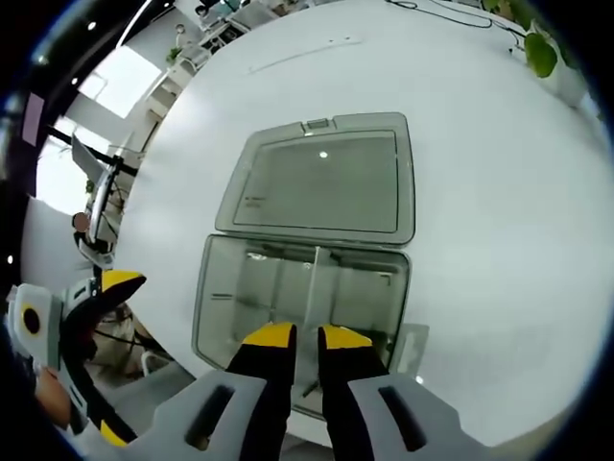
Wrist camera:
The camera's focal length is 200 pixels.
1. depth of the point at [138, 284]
The depth is 121 mm.
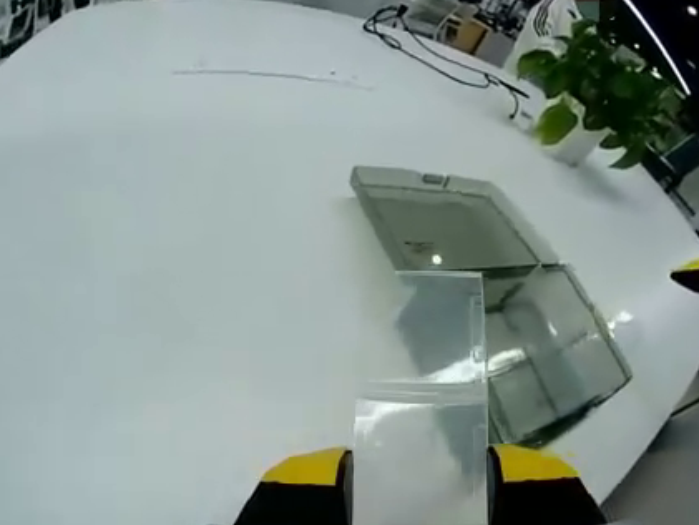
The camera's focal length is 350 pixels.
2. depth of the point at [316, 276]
The depth is 233 mm.
